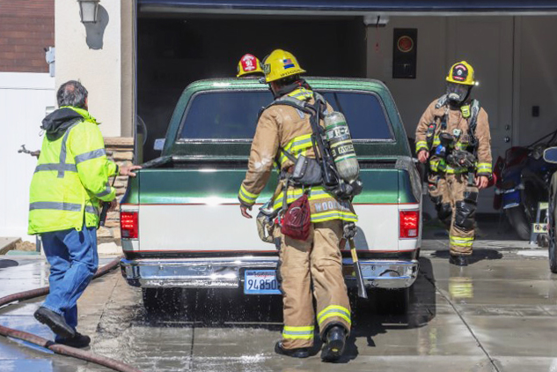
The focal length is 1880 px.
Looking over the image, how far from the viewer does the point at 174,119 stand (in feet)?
50.8

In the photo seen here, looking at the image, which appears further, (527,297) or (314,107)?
(527,297)

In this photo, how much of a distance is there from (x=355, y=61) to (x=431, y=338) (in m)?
17.5

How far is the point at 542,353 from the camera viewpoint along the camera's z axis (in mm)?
12007

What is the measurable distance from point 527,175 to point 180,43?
1244 centimetres

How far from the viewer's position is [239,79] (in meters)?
15.6

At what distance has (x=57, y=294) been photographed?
11909 millimetres

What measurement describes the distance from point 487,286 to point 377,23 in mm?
7361

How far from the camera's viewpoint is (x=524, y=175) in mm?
22437

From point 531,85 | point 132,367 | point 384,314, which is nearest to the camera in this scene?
point 132,367

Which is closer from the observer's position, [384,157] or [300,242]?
[300,242]

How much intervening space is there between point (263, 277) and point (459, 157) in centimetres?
565

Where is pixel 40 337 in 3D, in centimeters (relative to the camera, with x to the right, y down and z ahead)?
(-160, 102, 1268)

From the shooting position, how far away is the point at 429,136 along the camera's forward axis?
18069mm

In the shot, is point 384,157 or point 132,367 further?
point 384,157

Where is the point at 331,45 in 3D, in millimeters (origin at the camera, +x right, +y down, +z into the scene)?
(959, -2549, 34048)

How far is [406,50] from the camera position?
1092 inches

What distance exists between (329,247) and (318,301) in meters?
0.37

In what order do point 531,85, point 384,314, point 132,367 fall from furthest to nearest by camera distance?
point 531,85
point 384,314
point 132,367

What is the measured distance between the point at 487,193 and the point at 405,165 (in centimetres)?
1412

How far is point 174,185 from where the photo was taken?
1250 cm

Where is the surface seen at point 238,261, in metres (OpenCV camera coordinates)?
(-0.27, 0.50, 12.59)

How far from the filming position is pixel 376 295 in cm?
1394
